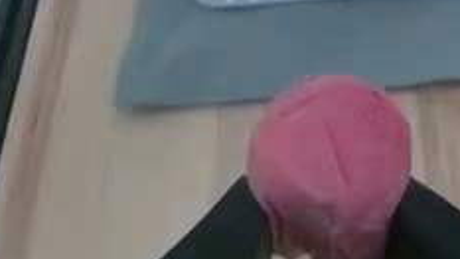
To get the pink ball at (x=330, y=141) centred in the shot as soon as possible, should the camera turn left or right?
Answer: right
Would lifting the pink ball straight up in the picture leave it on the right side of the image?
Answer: yes
